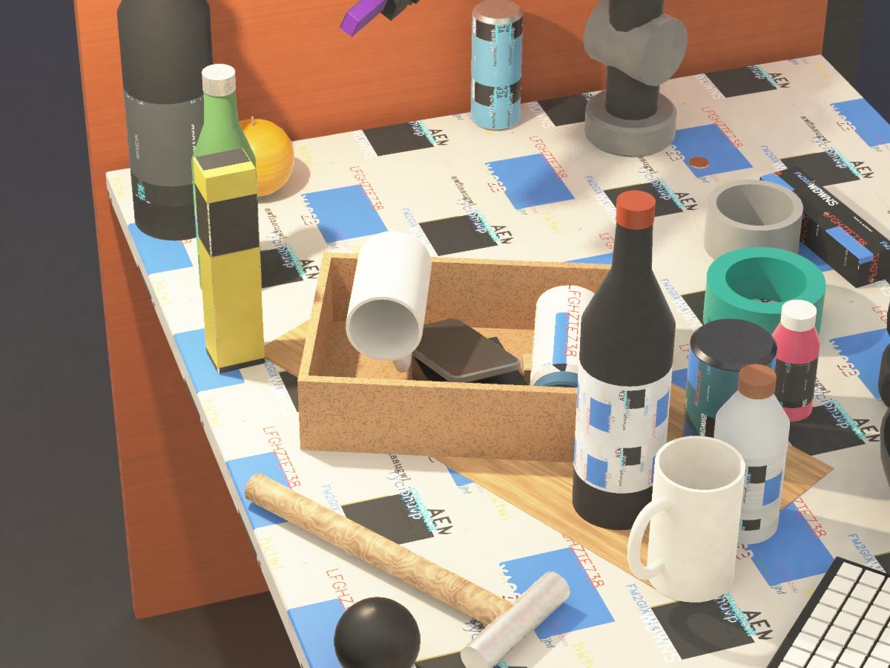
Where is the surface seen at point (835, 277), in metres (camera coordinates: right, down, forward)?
(0.380, -0.054, 2.219)

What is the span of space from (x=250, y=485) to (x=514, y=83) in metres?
0.674

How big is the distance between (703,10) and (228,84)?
67.9cm

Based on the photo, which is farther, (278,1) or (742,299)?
(278,1)

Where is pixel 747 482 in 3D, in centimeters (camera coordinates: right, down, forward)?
(24.6, 12.0, 185.6)

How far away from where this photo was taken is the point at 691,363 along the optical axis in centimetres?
194.4

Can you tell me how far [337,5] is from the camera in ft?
7.780

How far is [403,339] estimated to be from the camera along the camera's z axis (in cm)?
199.5

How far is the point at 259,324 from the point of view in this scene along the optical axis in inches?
81.55

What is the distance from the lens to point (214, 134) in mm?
2092

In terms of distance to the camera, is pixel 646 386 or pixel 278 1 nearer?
pixel 646 386

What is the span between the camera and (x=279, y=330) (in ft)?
7.026

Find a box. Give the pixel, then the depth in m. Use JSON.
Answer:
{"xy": [230, 259], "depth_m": 2.019}

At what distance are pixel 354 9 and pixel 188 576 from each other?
0.963m

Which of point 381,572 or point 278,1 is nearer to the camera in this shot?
point 381,572

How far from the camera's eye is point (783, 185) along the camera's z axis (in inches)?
90.22

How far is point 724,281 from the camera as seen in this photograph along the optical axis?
2.127 metres
